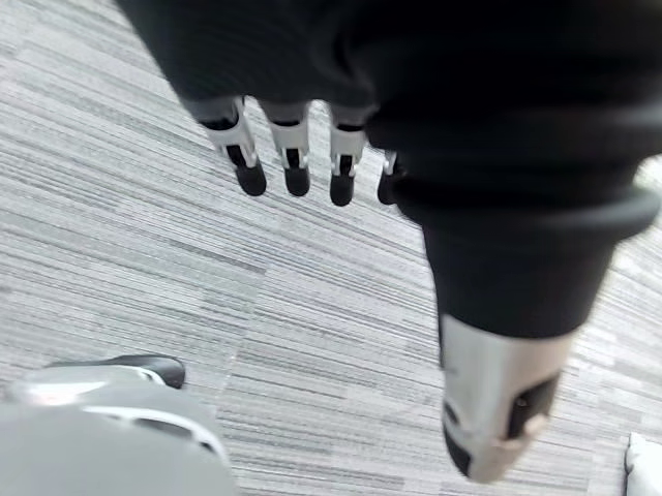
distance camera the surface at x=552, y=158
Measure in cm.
3.3 cm
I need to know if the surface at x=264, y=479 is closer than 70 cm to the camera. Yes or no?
Yes
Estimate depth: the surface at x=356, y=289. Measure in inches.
23.8 in
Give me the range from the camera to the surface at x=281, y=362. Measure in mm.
546 mm
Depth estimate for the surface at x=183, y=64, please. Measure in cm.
6.4 cm
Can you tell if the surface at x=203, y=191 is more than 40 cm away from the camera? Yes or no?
Yes
